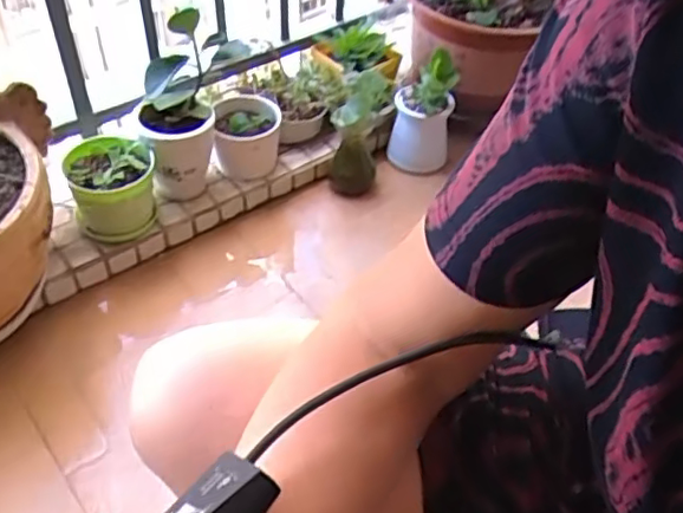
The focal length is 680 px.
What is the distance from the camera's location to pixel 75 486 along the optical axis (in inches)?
32.02

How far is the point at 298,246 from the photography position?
3.829ft

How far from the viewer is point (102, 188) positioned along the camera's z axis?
3.139ft

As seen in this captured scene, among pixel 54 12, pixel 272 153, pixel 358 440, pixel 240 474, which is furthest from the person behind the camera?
pixel 272 153

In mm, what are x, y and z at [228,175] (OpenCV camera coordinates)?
(-192, -137, 1158)

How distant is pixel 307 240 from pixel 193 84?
32.1 centimetres

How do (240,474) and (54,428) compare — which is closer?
(240,474)

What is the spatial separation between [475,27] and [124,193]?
0.69 metres

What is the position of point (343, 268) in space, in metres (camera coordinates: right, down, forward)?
(0.003, 0.021, 1.155)

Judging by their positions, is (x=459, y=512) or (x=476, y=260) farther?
(x=459, y=512)

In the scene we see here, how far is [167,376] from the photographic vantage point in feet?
1.30

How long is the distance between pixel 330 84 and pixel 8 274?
65.0cm

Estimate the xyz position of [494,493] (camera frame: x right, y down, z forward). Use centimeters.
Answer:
(9.3, 14.4, 41.4)

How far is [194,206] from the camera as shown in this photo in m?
1.12

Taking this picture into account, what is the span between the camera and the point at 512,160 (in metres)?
0.29

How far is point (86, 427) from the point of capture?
86.1 centimetres

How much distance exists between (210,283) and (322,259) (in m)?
0.20

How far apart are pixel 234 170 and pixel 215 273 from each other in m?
0.18

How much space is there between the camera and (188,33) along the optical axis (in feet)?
3.56

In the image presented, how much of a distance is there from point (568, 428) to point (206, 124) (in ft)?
2.57

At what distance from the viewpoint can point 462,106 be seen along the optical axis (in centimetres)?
126.0

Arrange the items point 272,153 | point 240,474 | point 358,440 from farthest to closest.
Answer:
point 272,153, point 358,440, point 240,474

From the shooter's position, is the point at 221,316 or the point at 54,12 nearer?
the point at 54,12
